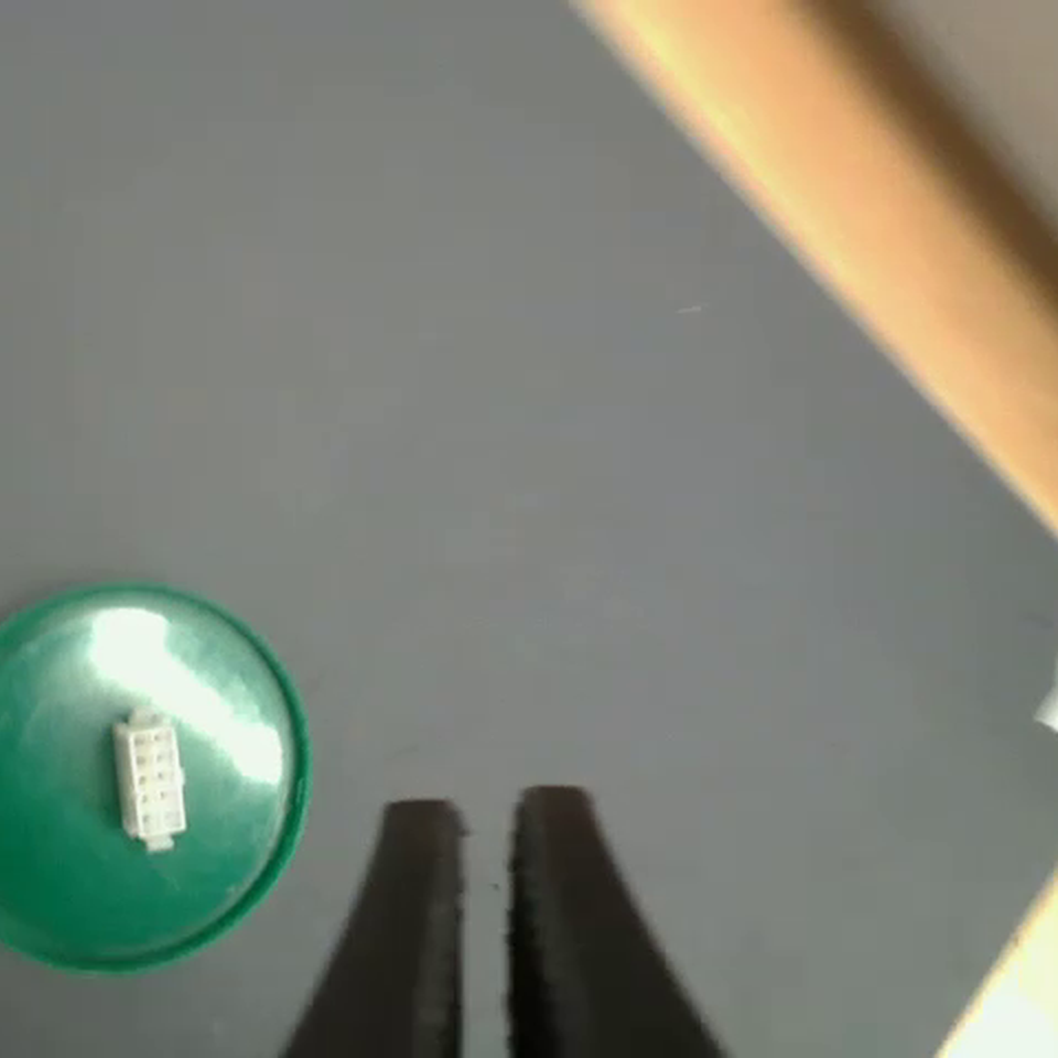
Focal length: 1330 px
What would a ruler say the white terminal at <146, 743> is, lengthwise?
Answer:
32 millimeters
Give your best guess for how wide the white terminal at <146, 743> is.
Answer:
14 millimeters
